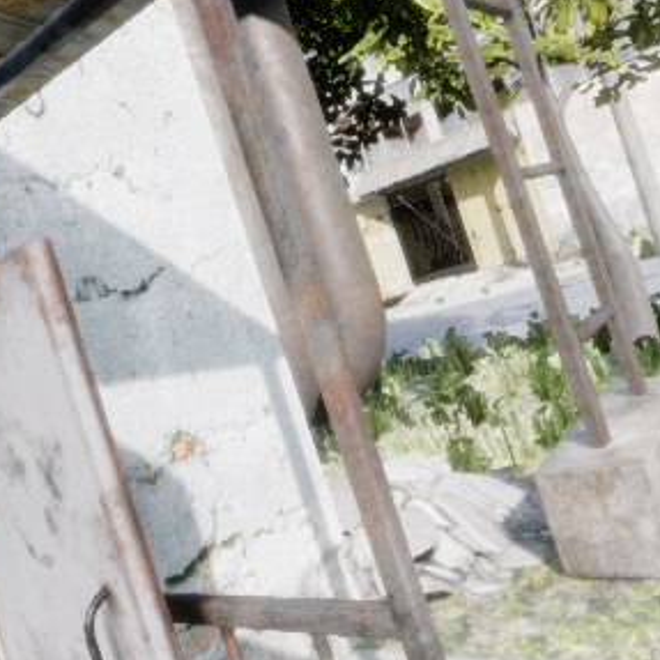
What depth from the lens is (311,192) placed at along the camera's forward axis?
19.2 feet

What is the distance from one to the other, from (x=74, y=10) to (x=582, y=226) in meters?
3.85

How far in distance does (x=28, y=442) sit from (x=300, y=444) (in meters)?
2.33

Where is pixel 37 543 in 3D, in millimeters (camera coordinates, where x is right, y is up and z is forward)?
(-866, -625, 2105)

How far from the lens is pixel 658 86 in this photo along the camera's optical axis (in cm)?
2322

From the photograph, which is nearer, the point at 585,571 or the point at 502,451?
the point at 585,571

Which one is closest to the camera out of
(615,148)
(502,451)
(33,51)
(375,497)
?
(375,497)

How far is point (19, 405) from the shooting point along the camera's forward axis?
1949 millimetres

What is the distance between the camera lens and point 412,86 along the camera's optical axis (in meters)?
10.4

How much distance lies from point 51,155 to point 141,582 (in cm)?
216

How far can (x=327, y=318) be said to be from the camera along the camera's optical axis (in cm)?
193

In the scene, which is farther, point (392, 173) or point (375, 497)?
point (392, 173)

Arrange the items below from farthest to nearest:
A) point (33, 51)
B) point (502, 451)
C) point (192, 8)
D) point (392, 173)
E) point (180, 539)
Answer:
point (392, 173), point (502, 451), point (192, 8), point (180, 539), point (33, 51)

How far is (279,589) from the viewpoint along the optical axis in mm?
3810

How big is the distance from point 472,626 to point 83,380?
3038 millimetres

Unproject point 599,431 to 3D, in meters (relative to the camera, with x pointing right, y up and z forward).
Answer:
(1.44, -0.54, 4.35)

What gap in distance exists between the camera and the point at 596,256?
5.12m

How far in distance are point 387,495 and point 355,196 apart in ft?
85.9

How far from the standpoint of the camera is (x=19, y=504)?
213 centimetres

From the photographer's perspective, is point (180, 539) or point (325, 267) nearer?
point (180, 539)

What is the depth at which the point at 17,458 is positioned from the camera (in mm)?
2056

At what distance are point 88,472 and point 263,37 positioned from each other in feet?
15.8

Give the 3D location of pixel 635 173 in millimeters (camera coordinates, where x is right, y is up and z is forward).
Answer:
(6948, 3711, 18108)
